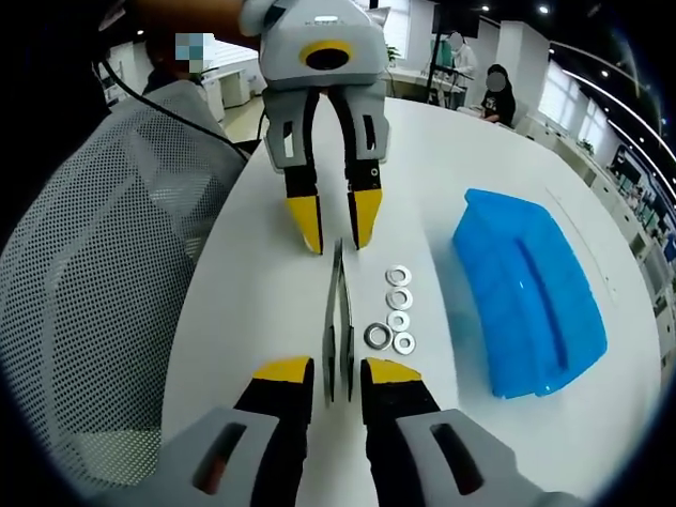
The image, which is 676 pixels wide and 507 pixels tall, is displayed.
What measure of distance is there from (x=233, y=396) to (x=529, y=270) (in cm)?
28.4

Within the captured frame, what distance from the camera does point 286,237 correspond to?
0.19 m

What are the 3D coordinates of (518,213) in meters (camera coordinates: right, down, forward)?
(0.181, -0.041, 0.172)

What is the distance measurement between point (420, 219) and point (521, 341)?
0.496ft

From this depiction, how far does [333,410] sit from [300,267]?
0.347 feet

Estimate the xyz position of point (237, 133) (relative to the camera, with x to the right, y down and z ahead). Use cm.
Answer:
(-120.0, -144.7, 224.6)

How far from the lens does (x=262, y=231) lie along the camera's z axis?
196 mm

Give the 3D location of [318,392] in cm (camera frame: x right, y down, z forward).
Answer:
(-1.2, 8.2, 11.6)

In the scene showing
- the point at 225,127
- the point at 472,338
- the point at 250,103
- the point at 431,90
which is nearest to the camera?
the point at 472,338

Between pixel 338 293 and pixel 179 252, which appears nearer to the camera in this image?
pixel 338 293

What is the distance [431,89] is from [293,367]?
2.43 metres

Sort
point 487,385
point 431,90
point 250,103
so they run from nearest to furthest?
point 487,385 → point 431,90 → point 250,103

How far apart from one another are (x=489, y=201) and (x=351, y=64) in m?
0.16

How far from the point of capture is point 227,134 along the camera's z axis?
2.26m

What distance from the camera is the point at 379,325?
14.4cm

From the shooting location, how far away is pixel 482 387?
11.2cm

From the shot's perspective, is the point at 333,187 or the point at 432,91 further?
the point at 432,91

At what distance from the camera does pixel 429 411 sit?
0.06 metres

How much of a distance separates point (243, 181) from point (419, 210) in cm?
20.7

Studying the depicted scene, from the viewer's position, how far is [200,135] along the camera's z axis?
0.664ft

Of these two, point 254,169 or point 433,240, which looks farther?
point 254,169

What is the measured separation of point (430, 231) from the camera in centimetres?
20.4

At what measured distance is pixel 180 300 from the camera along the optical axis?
0.612 ft
